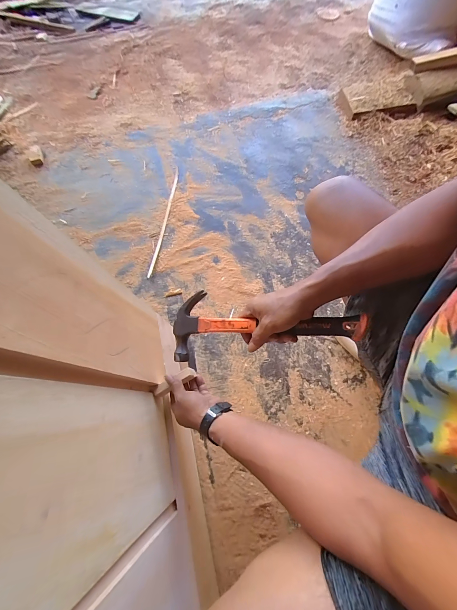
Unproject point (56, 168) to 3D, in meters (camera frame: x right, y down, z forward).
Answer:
(-0.697, -0.552, 1.065)

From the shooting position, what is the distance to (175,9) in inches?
67.23

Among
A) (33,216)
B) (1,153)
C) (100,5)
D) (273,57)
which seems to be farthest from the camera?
(100,5)

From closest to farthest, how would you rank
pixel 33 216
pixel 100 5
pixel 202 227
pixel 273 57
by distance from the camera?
pixel 33 216
pixel 202 227
pixel 273 57
pixel 100 5

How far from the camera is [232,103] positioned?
120.2 centimetres

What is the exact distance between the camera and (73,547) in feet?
0.83

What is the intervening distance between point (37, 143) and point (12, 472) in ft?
4.47

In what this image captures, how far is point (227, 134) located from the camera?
3.684ft

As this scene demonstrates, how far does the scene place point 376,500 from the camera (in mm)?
273

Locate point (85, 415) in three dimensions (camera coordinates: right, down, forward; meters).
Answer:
(-0.170, 0.131, 0.314)

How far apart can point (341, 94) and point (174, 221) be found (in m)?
0.98

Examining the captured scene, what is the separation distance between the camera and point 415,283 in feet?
1.35

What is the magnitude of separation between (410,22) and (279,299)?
4.764 feet

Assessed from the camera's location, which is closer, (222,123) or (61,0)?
(222,123)

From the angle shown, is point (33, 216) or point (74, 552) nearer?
point (74, 552)

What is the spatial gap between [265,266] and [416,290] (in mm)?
503

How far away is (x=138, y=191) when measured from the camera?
1.02m

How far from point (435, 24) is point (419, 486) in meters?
1.68

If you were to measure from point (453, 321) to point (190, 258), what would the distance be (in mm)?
755

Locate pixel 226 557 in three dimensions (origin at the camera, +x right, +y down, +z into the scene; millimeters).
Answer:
(-6, 557, 592)

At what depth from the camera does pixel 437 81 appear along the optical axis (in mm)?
991

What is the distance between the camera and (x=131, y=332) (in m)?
0.49

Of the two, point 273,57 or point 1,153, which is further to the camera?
point 273,57
